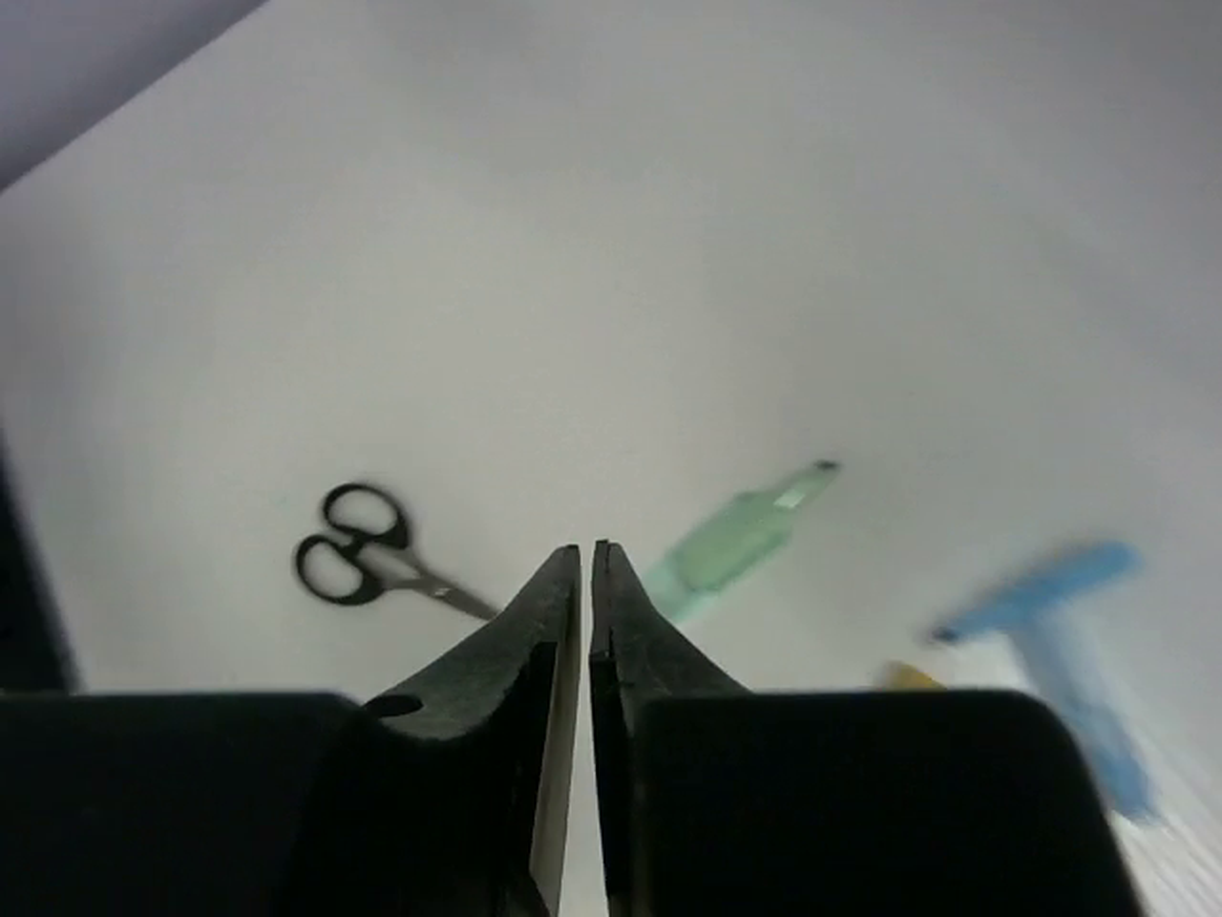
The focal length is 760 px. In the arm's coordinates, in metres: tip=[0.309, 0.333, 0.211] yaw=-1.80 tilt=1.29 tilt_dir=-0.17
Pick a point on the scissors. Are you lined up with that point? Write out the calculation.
Scissors: pixel (363, 554)
Where the gripper would land if lowered straight down: (690, 679)
Error right in the picture ≈ -0.153 m
Error up in the picture ≈ 0.063 m
Picture right, in the arm's axes = (cos(yaw), sin(yaw)) = (cos(-1.80), sin(-1.80)) = (-0.227, -0.974)
Picture up, in the arm's axes = (-sin(yaw), cos(yaw)) = (0.974, -0.227)
Move = error right × picture right + error up × picture up = -0.153 × (-0.227, -0.974) + 0.063 × (0.974, -0.227) = (0.096, 0.135) m
Goal = tip + move = (0.309, 0.333) + (0.096, 0.135) = (0.405, 0.468) m
Length of the move = √(0.096² + 0.135²) = 0.166 m
Lined up (within 0.02 m)? 0.166 ≥ 0.02, so no
